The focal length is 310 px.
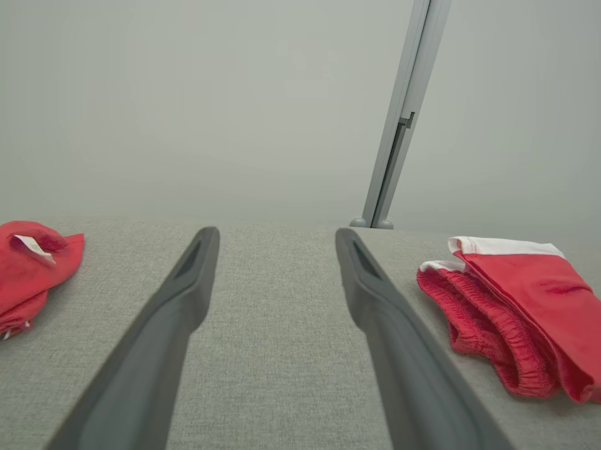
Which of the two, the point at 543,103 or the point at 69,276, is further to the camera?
the point at 543,103

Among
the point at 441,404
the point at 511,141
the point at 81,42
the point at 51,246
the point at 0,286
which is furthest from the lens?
the point at 511,141

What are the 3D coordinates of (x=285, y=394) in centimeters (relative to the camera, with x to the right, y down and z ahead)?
(-1.0, 11.4, 20.9)

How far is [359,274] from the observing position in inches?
3.30

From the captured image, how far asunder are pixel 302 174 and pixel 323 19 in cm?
30.8

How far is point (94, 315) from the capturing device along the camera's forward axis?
0.246 metres

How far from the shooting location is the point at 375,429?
19.8 centimetres

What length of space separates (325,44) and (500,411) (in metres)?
0.608

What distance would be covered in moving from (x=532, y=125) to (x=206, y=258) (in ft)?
2.749

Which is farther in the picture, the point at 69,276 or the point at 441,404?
the point at 69,276

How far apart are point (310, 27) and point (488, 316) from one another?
56.3cm

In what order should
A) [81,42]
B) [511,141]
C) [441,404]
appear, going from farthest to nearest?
[511,141]
[81,42]
[441,404]

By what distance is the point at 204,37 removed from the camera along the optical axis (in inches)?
22.04

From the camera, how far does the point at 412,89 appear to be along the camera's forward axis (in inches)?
25.13

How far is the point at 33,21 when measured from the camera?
20.39 inches

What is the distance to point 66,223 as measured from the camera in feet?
1.257

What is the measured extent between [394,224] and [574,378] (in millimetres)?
590

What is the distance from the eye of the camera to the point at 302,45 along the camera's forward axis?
0.579 metres

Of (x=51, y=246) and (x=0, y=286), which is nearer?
(x=0, y=286)

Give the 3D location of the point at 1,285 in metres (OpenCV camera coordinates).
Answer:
(-0.212, 0.043, 0.204)

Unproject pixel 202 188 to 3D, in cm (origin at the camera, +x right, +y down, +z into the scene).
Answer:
(-22.6, -8.5, 70.0)

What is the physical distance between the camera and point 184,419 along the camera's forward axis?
0.188 meters

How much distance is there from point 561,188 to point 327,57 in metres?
0.657
